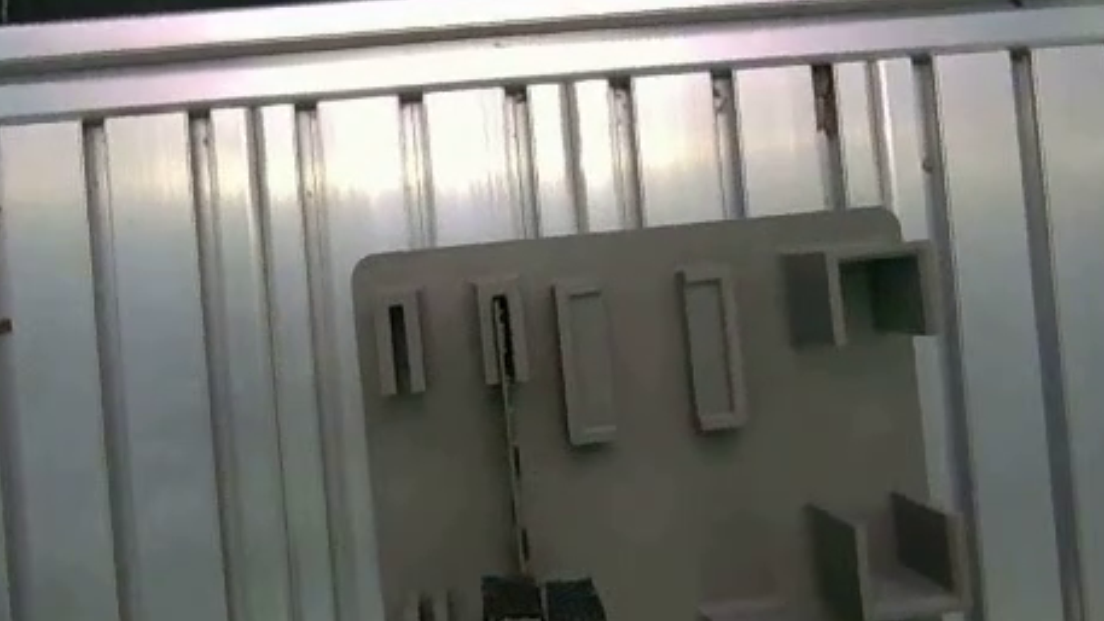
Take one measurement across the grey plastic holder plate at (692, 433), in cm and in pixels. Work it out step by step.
Real size ≈ 20.5 cm
Edges: (376, 512), (922, 461)
Apparent size = sqrt((922 - 376)^2 + (512 - 461)^2) = 548 px
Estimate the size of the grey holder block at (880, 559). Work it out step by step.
Real size ≈ 4.9 cm
Edges: (818, 568), (961, 548)
Apparent size = sqrt((961 - 818)^2 + (568 - 548)^2) = 144 px
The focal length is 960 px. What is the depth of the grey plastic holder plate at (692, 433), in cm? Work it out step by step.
Depth = focal length * real size / apparent size = 960 * 20.5 / 548 = 35.9 cm
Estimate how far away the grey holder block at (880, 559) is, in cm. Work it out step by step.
Depth = focal length * real size / apparent size = 960 * 4.9 / 144 = 32.7 cm
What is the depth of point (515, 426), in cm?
35.1
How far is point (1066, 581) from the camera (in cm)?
36.8
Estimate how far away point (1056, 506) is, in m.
0.367
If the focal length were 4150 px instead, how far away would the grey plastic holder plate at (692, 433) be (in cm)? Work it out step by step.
Depth = focal length * real size / apparent size = 4150 * 20.5 / 548 = 155.2 cm
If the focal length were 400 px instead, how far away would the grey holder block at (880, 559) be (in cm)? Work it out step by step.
Depth = focal length * real size / apparent size = 400 * 4.9 / 144 = 13.6 cm
